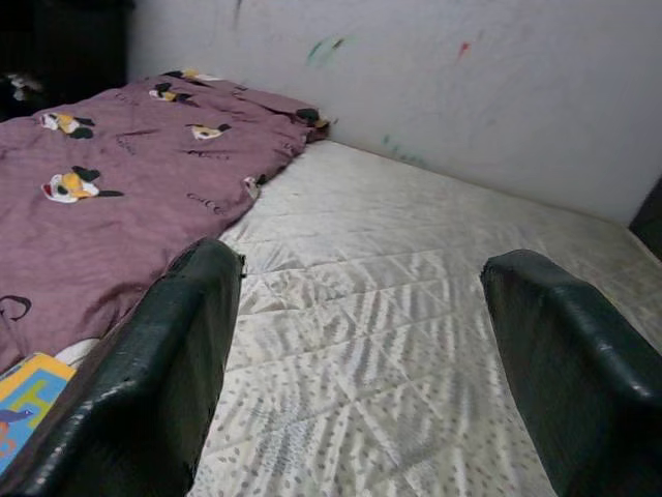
**Question:** Estimate the camera's range to the spot at (330, 120). Measure in millimetres. No need to be exact. Reply in plain English.
**Answer:** The depth of the spot at (330, 120) is 1466 mm.

**Question:** Tell me which of the spot at (334, 440) and the spot at (65, 117) is more distant from the lens. Reply in plain English.
**Answer:** Of the pair the spot at (334, 440) and the spot at (65, 117), the one farther out is the spot at (65, 117).

**Question:** What's the distance from my viewpoint to the spot at (381, 280), in millimetres? No need to be exact. Reply in plain English.
**Answer:** The depth of the spot at (381, 280) is 800 mm.

**Question:** From the camera's point of view, which is nearer: the spot at (136, 327) or the spot at (454, 230)? Reply in plain English.
**Answer:** Of the spot at (136, 327) and the spot at (454, 230), the camera is closer to the spot at (136, 327).

**Question:** Measure the straight-line distance from the spot at (269, 145) to the spot at (454, 230). Measure in millimetres. No need to be exact. Reply in plain English.
**Answer:** The 3D distance between the spot at (269, 145) and the spot at (454, 230) comes to 548 mm.

